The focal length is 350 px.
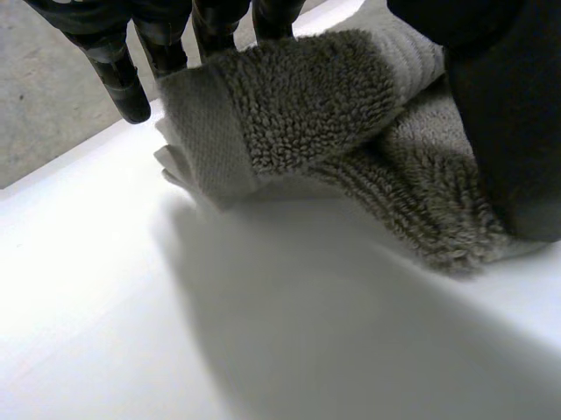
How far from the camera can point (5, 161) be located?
1.690 feet
